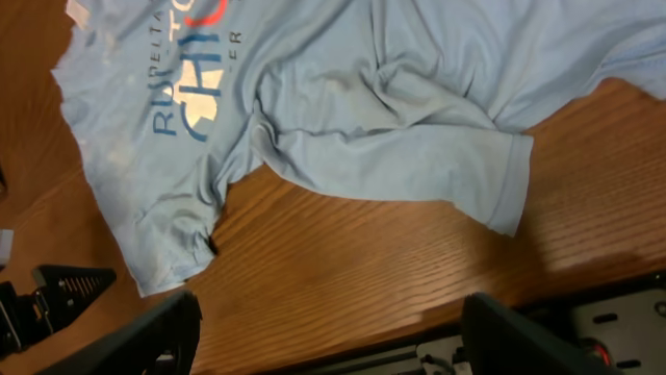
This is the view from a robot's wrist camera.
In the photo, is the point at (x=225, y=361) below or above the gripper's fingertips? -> Below
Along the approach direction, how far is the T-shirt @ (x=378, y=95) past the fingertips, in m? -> 0.240 m
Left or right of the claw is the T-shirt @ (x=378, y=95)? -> Right
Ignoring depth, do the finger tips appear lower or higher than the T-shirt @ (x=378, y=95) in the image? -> Lower
